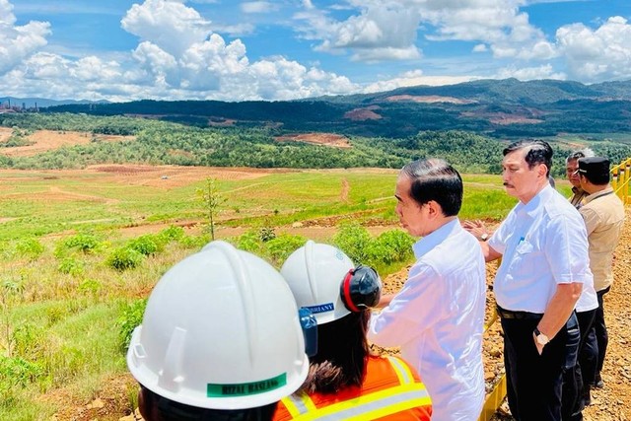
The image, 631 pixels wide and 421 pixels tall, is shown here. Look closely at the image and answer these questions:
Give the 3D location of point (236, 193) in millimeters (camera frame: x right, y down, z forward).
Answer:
(-7801, -1647, 51531)

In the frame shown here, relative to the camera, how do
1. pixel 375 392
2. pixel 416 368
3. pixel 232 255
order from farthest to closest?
pixel 416 368, pixel 375 392, pixel 232 255

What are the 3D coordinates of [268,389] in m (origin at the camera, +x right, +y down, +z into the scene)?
(-0.10, 0.38, 1.12)

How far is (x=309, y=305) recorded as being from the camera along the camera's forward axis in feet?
4.93

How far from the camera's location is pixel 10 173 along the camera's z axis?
2881 inches

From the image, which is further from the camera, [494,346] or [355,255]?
[355,255]

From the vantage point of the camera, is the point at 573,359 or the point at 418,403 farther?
the point at 573,359

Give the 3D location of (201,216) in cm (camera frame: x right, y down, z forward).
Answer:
(-682, 35, 3139)

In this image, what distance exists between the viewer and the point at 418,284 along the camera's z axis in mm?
1829

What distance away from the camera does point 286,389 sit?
1.15m

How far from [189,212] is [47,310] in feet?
96.7

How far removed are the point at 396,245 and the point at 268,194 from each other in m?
41.0

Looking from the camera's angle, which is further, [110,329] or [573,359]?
[110,329]

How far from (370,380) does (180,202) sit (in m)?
46.8

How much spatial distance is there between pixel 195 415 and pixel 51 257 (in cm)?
1518

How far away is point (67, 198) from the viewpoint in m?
50.5

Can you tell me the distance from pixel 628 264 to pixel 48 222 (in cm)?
3641

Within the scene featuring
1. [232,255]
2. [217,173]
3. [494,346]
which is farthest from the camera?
[217,173]

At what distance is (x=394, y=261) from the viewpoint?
9297 millimetres

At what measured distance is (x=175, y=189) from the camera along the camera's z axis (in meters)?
58.2

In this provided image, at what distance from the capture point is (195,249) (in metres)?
13.7

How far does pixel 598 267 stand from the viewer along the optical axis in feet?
11.0

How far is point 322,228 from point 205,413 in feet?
63.7
